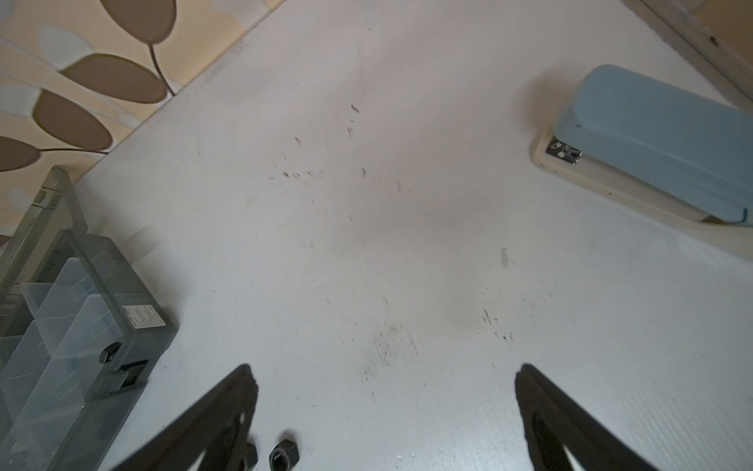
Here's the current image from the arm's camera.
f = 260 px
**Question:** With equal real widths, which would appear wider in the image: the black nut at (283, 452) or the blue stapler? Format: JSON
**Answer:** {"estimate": "the blue stapler"}

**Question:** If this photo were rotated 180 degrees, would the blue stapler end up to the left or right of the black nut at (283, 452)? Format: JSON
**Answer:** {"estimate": "left"}

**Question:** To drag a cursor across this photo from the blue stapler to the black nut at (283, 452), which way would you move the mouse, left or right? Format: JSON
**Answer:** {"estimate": "left"}

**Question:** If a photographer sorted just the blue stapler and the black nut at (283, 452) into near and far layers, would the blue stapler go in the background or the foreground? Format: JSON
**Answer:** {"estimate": "the foreground"}

